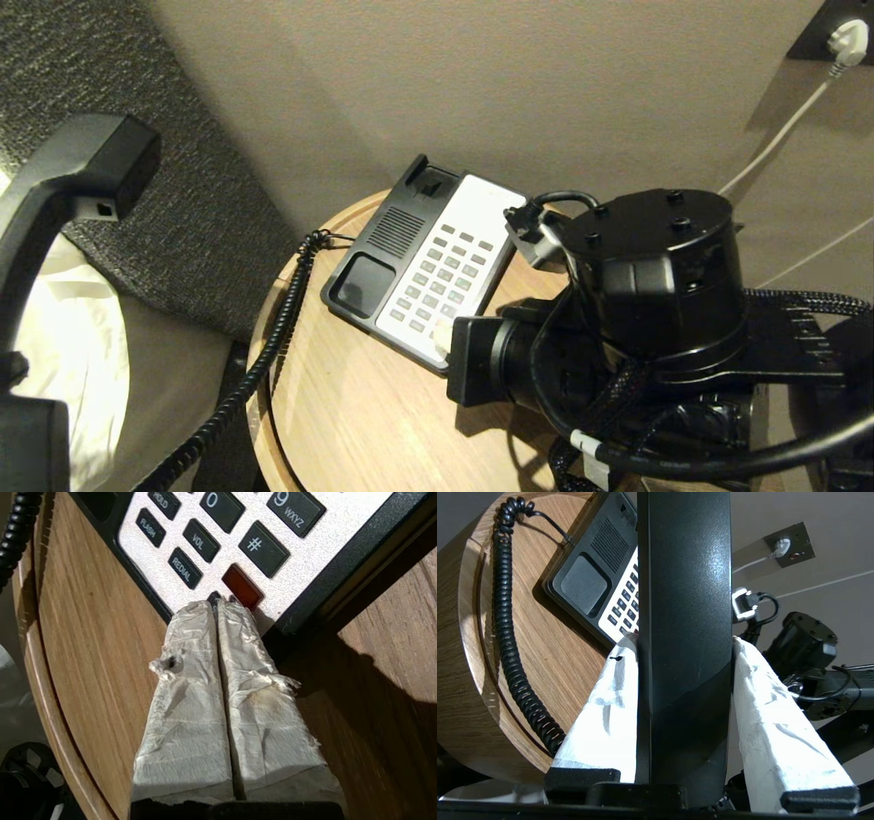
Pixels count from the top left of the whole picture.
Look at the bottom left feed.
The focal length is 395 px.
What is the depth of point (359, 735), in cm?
14.1
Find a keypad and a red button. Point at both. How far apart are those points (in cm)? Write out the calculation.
Keypad: at (251, 495), depth ≈ 11.4 cm
Red button: at (243, 587), depth ≈ 12.4 cm
Difference in the image plane ≈ 2.6 cm
Depth difference = 12.4 − 11.4 = 1.0 cm
Distance = √(difference in the image plane² + depth difference²) = √(2.6² + 1.0²) = 2.8 cm
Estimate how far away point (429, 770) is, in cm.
12.8
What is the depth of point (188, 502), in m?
0.132
